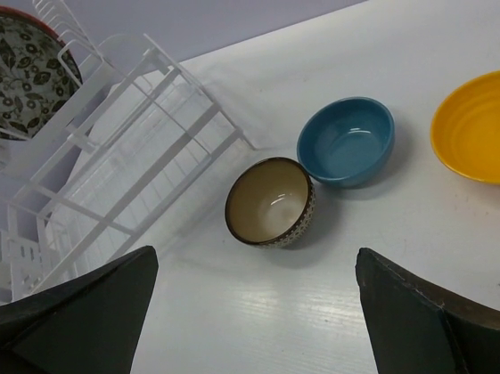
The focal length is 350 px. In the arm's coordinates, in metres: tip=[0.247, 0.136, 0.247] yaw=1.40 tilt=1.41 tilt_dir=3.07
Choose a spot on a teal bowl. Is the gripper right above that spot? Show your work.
Teal bowl: pixel (345, 144)
Spot straight below the gripper: (390, 339)
Offset right in the picture ≈ -0.016 m
Offset up in the picture ≈ 0.237 m
Picture right, in the arm's axes = (cos(yaw), sin(yaw)) = (cos(1.40), sin(1.40)) = (0.170, 0.985)
Picture up, in the arm's axes = (-sin(yaw), cos(yaw)) = (-0.985, 0.170)
Move = offset right × picture right + offset up × picture up = -0.016 × (0.170, 0.985) + 0.237 × (-0.985, 0.170) = (-0.236, 0.025) m
Target = tip + move = (0.247, 0.136) + (-0.236, 0.025) = (0.011, 0.161) m
Distance to move = √((-0.236)² + 0.025²) = 0.237 m
Lined up (within 0.02 m)? 0.237 ≥ 0.02, so no
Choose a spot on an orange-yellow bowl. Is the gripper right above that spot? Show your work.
Orange-yellow bowl: pixel (487, 126)
Spot straight below the gripper: (390, 339)
Offset right in the picture ≈ 0.134 m
Offset up in the picture ≈ 0.194 m
Picture right, in the arm's axes = (cos(yaw), sin(yaw)) = (cos(1.40), sin(1.40)) = (0.170, 0.985)
Picture up, in the arm's axes = (-sin(yaw), cos(yaw)) = (-0.985, 0.170)
Move = offset right × picture right + offset up × picture up = 0.134 × (0.170, 0.985) + 0.194 × (-0.985, 0.170) = (-0.168, 0.165) m
Target = tip + move = (0.247, 0.136) + (-0.168, 0.165) = (0.079, 0.301) m
Distance to move = √((-0.168)² + 0.165²) = 0.235 m
Lined up (within 0.02 m)? 0.235 ≥ 0.02, so no
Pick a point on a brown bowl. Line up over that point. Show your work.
Brown bowl: pixel (270, 204)
Spot straight below the gripper: (390, 339)
Offset right in the picture ≈ -0.120 m
Offset up in the picture ≈ 0.174 m
Picture right, in the arm's axes = (cos(yaw), sin(yaw)) = (cos(1.40), sin(1.40)) = (0.170, 0.985)
Picture up, in the arm's axes = (-sin(yaw), cos(yaw)) = (-0.985, 0.170)
Move = offset right × picture right + offset up × picture up = -0.120 × (0.170, 0.985) + 0.174 × (-0.985, 0.170) = (-0.192, -0.089) m
Target = tip + move = (0.247, 0.136) + (-0.192, -0.089) = (0.055, 0.047) m
Distance to move = √((-0.192)² + (-0.089)²) = 0.212 m
Lined up before the move (within 0.02 m)? 0.212 ≥ 0.02, so no
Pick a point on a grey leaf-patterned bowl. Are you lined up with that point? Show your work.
Grey leaf-patterned bowl: pixel (22, 85)
Spot straight below the gripper: (390, 339)
Offset right in the picture ≈ -0.243 m
Offset up in the picture ≈ 0.208 m
Picture right, in the arm's axes = (cos(yaw), sin(yaw)) = (cos(1.40), sin(1.40)) = (0.170, 0.985)
Picture up, in the arm's axes = (-sin(yaw), cos(yaw)) = (-0.985, 0.170)
Move = offset right × picture right + offset up × picture up = -0.243 × (0.170, 0.985) + 0.208 × (-0.985, 0.170) = (-0.246, -0.204) m
Target = tip + move = (0.247, 0.136) + (-0.246, -0.204) = (0.001, -0.068) m
Distance to move = √((-0.246)² + (-0.204)²) = 0.320 m
Lined up (within 0.02 m)? 0.320 ≥ 0.02, so no
